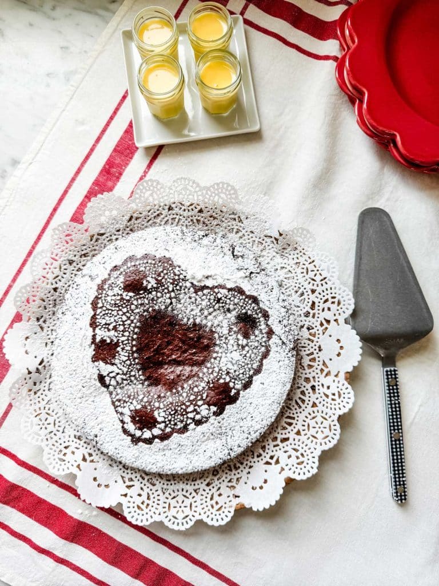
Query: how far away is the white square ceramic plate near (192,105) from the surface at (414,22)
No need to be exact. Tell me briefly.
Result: Somewhere around 228 millimetres.
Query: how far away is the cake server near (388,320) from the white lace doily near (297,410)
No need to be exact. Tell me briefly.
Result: Somewhere around 119 millimetres.
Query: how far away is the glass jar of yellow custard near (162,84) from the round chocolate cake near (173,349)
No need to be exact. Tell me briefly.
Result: Somewhere around 257 millimetres.
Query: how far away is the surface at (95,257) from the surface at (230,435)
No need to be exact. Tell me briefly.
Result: Somewhere around 201 millimetres.
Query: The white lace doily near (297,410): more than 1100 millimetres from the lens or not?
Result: No.
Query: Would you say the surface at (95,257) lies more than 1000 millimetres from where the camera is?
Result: No.
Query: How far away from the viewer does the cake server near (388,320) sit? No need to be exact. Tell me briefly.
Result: I'd say 673 millimetres.
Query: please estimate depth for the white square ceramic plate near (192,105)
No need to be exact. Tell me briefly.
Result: Roughly 723 millimetres.
